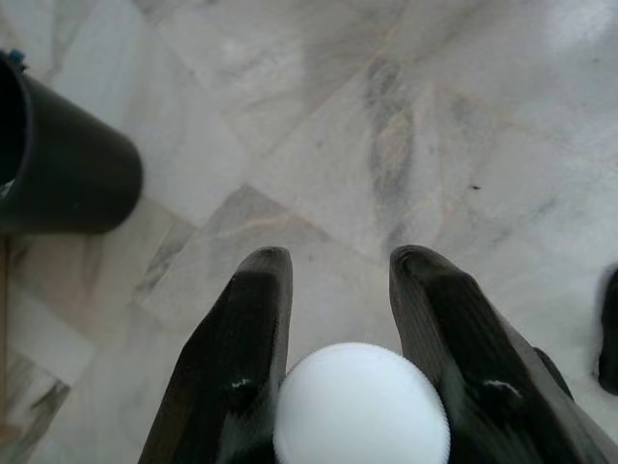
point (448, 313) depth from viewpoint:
2.5 inches
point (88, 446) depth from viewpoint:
32.5 inches
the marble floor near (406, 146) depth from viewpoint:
27.1 inches
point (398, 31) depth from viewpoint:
28.1 inches
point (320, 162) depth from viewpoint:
28.4 inches
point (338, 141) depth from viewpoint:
28.2 inches
